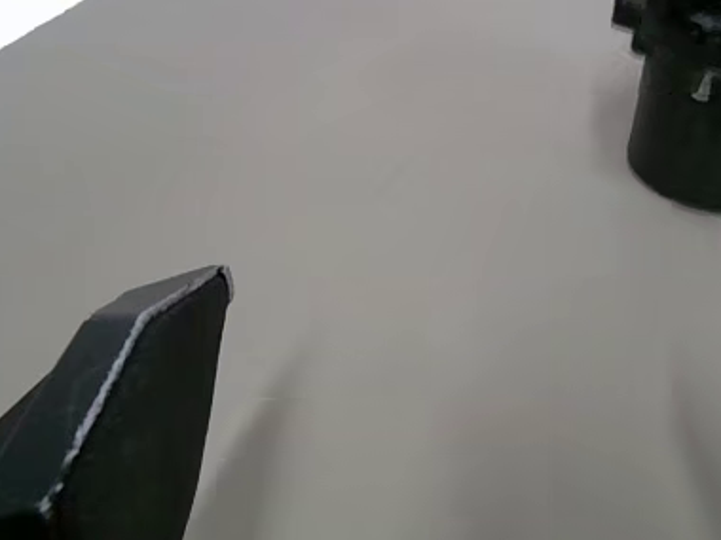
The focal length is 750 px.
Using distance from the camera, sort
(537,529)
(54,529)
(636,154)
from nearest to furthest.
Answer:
(54,529) < (537,529) < (636,154)

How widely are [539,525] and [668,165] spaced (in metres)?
0.108

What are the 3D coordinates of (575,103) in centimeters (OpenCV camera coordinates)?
(6.9, -5.3, 23.2)

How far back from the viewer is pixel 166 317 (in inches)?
3.19

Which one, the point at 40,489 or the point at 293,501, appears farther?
the point at 293,501

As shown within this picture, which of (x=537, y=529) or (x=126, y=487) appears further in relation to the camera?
(x=537, y=529)

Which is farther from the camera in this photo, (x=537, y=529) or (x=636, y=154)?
(x=636, y=154)

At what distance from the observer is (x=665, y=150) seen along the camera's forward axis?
0.602 feet

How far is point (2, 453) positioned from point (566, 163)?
17.1 centimetres

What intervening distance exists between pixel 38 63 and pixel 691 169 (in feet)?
0.731

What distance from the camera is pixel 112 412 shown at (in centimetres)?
6.9

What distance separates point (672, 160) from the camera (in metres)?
0.183

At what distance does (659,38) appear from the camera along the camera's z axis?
0.541 ft

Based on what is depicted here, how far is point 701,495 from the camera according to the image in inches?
4.53

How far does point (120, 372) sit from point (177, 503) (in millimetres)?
20

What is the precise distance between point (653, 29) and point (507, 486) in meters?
0.109

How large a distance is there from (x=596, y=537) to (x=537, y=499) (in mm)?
11

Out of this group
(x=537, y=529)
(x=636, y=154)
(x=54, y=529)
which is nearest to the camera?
(x=54, y=529)

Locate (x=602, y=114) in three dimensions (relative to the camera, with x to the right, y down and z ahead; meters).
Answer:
(0.075, -0.048, 0.225)

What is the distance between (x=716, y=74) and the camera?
16.0cm

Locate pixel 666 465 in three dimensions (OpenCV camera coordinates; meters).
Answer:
(0.051, 0.032, 0.120)

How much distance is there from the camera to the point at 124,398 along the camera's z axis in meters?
0.071

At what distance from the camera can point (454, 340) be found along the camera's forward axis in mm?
150
